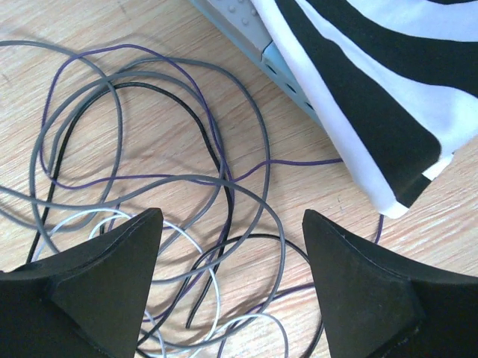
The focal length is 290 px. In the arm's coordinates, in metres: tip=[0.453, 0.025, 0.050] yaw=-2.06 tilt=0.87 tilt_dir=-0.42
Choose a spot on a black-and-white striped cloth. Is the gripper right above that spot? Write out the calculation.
Black-and-white striped cloth: at (384, 68)
Where the gripper would land: (237, 208)
Offset right in the picture ≈ 0.061 m
Offset up in the picture ≈ 0.058 m
Picture right, in the arm's axes = (cos(yaw), sin(yaw)) = (cos(-2.06), sin(-2.06)) = (-0.470, -0.883)
Picture up, in the arm's axes = (-sin(yaw), cos(yaw)) = (0.883, -0.470)
Move = offset right × picture right + offset up × picture up = 0.061 × (-0.470, -0.883) + 0.058 × (0.883, -0.470) = (0.023, -0.081) m
Target = tip + move = (0.453, 0.025) + (0.023, -0.081) = (0.476, -0.056) m
Distance to move = √(0.023² + (-0.081)²) = 0.084 m
Lined up (within 0.02 m)? 0.084 ≥ 0.02, so no
